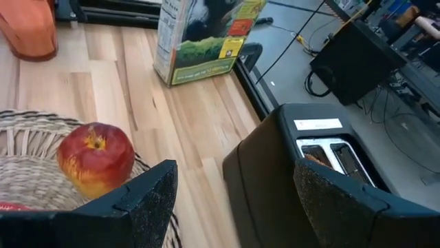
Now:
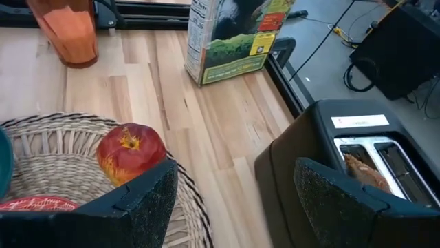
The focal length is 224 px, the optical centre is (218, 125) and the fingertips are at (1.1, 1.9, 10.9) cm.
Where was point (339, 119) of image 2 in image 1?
[300, 122]
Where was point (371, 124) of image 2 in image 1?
[328, 127]
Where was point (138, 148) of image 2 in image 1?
[104, 149]
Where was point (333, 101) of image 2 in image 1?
[296, 105]
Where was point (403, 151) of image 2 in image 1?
[354, 151]
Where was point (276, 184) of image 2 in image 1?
[244, 184]
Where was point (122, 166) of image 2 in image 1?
[87, 168]
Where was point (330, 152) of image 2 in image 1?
[293, 152]
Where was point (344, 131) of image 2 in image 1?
[305, 133]
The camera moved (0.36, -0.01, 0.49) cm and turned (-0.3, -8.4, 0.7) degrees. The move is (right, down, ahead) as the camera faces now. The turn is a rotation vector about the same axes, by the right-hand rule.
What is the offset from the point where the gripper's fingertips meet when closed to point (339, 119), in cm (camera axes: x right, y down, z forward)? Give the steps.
Match in image 1: (300, 122)
Lens distortion: small
With the camera's turn undone = (300, 122) rotated by (0.3, 8.4, -0.7) degrees = (340, 119)
Disparity in x = 340 − 339 = 1 px, too small to triangulate
Depth ≈ 22.7 cm
Right of the camera = (x − centre x) × depth ÷ focal length = (339 − 218) × 22.7 ÷ 224 = 12.3 cm
Down from the camera = (y − centre y) × depth ÷ focal length = (119 − 125) × 22.7 ÷ 224 = -0.6 cm
Offset = (right, down, depth) − fingertips = (12.3, -0.6, 22.7) − (1.1, 1.9, 10.9) = (11.2, -2.5, 11.8) cm
Between the fingers? no
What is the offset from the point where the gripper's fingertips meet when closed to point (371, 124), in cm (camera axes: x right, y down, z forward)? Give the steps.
Match in image 1: (328, 127)
Lens distortion: small
With the camera's turn undone = (328, 127) rotated by (0.3, 8.4, -0.7) degrees = (372, 124)
Disparity in x = 372 − 371 = 1 px, too small to triangulate
Depth ≈ 23.5 cm
Right of the camera ≈ 16.3 cm
Down from the camera ≈ -0.1 cm
Offset = (right, down, depth) − fingertips = (16.3, -0.1, 23.5) − (1.1, 1.9, 10.9) = (15.2, -2.0, 12.6) cm
Between the fingers? no
